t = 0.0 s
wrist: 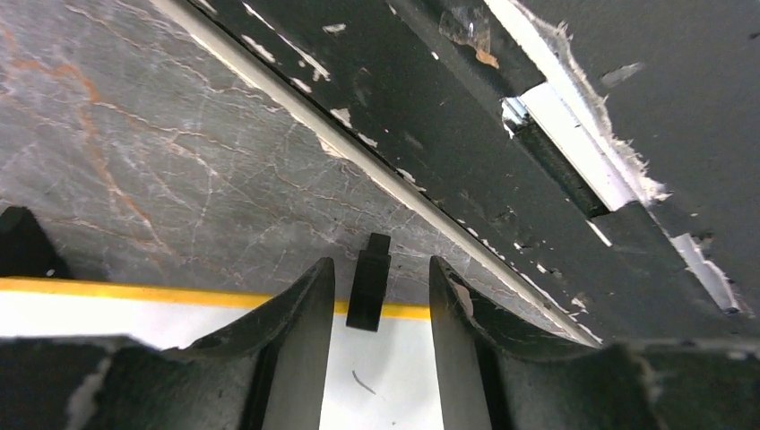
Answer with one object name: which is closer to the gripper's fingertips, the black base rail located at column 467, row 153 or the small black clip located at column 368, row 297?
small black clip

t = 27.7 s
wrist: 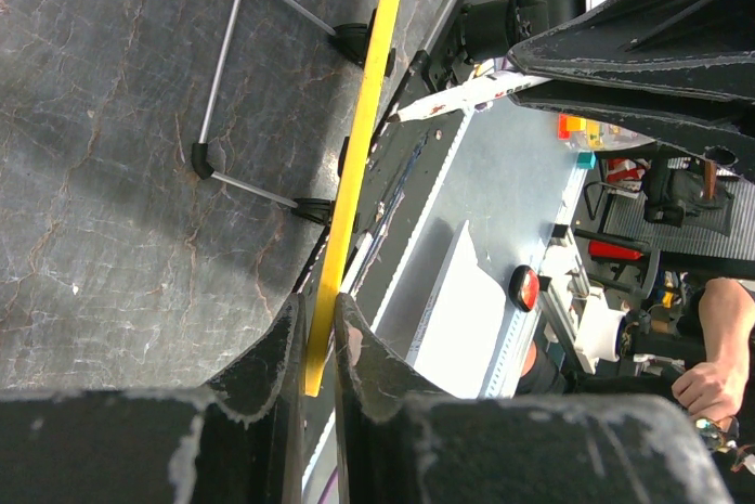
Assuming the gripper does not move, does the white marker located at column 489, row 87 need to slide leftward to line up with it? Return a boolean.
True

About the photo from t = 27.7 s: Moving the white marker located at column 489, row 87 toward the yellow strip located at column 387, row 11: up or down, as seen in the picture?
up

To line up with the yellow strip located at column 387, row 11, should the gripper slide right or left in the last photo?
right

